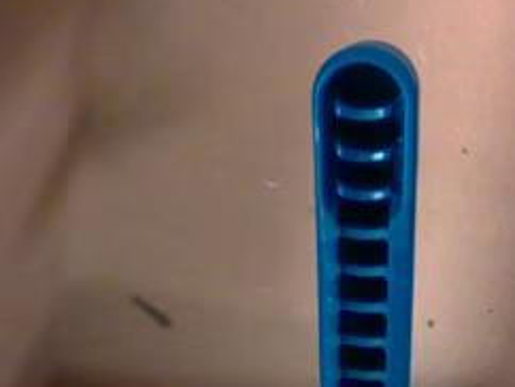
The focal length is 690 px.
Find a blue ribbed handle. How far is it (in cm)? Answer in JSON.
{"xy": [367, 79], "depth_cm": 7.1}
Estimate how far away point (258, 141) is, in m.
0.207
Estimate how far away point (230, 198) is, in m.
0.211
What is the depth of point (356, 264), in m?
0.077
